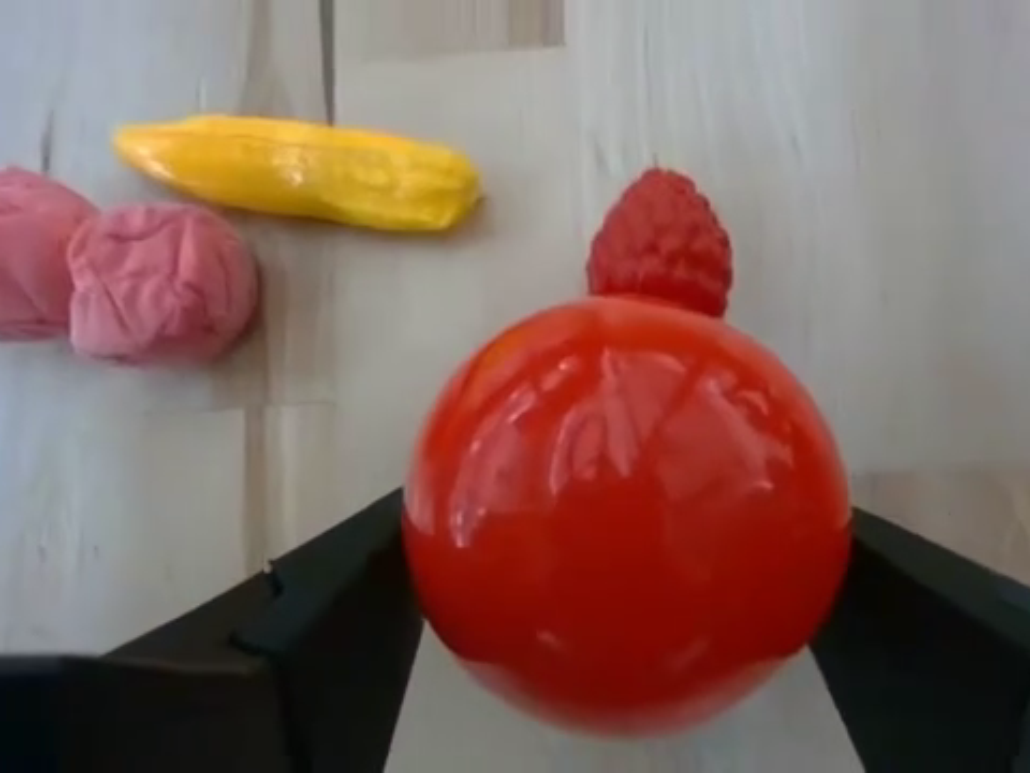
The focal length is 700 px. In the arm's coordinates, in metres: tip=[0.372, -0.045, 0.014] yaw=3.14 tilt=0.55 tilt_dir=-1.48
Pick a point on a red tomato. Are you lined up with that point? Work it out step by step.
Red tomato: at (627, 492)
Going straight down, the gripper lands at: (608, 514)
Error right in the picture ≈ 0.001 m
Error up in the picture ≈ 0.001 m
Picture right, in the arm's axes = (cos(yaw), sin(yaw)) = (cos(3.14), sin(3.14)) = (-1.000, 0.002)
Picture up, in the arm's axes = (-sin(yaw), cos(yaw)) = (-0.002, -1.000)
Move = error right · picture right + error up · picture up = 0.001 · (-1.000, 0.002) + 0.001 · (-0.002, -1.000) = (-0.001, -0.001) m
Target = tip + move = (0.372, -0.045) + (-0.001, -0.001) = (0.371, -0.046) m
Distance to move = √((-0.001)² + (-0.001)²) = 0.001 m
Lined up (within 0.02 m)? 0.001 < 0.02, so yes
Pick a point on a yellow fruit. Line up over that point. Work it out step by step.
Yellow fruit: at (363, 179)
Going straight down, the gripper lands at: (608, 514)
Error right in the picture ≈ -0.039 m
Error up in the picture ≈ 0.056 m
Picture right, in the arm's axes = (cos(yaw), sin(yaw)) = (cos(3.14), sin(3.14)) = (-1.000, 0.002)
Picture up, in the arm's axes = (-sin(yaw), cos(yaw)) = (-0.002, -1.000)
Move = error right · picture right + error up · picture up = -0.039 · (-1.000, 0.002) + 0.056 · (-0.002, -1.000) = (0.039, -0.056) m
Target = tip + move = (0.372, -0.045) + (0.039, -0.056) = (0.411, -0.101) m
Distance to move = √(0.039² + (-0.056)²) = 0.068 m
Lined up before the move (within 0.02 m)? 0.068 ≥ 0.02, so no
